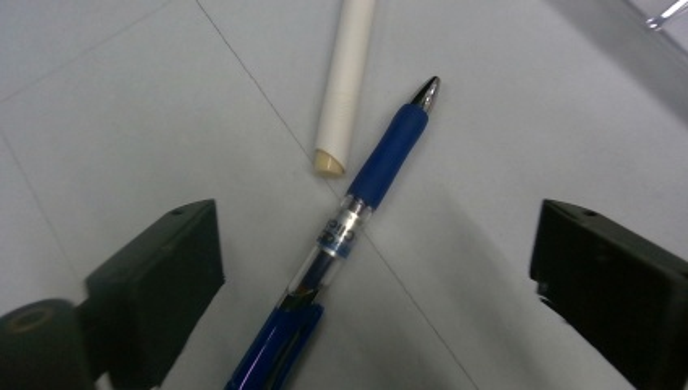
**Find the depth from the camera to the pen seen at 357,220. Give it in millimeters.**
Somewhere near 116 mm.

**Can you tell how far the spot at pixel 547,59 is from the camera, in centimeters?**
The spot at pixel 547,59 sits about 13.6 cm away.

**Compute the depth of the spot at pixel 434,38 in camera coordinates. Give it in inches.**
Somewhere near 5.5 in.

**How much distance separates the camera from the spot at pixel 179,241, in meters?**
0.070 m or so.

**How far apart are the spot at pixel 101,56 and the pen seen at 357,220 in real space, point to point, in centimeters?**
12.5 cm or so.

